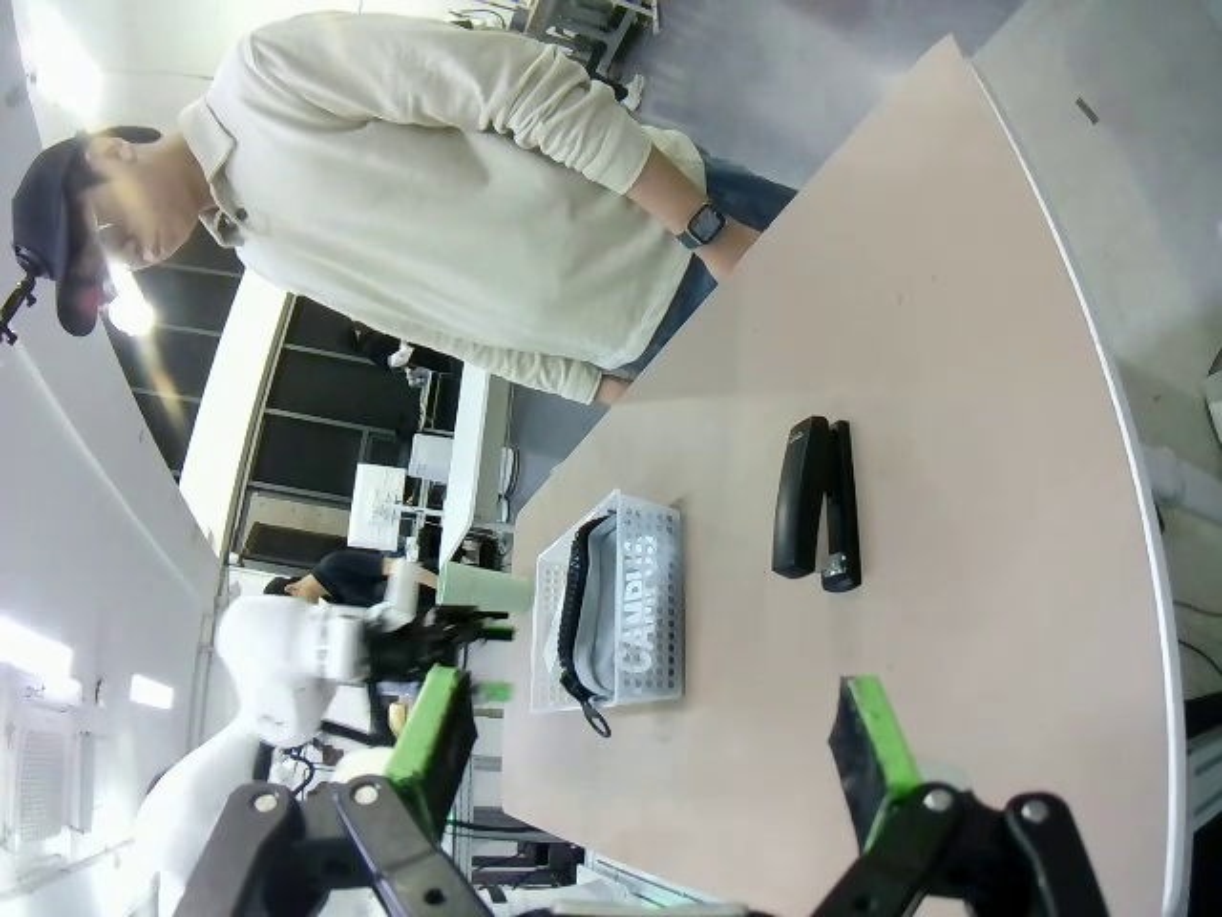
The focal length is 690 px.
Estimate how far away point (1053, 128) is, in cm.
112.5
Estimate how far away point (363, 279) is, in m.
0.812
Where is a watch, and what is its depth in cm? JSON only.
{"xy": [707, 224], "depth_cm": 72.2}
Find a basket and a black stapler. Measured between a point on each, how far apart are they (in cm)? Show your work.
Basket: at (652, 545), depth ≈ 67.7 cm
Black stapler: at (816, 472), depth ≈ 44.9 cm
Offset in the image plane ≈ 12.0 cm
Depth offset = 67.7 - 44.9 = 22.8 cm
Straight-line distance = √(offset in the image plane² + depth offset²) = √(12.0² + 22.8²) = 25.8 cm
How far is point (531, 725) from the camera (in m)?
1.092
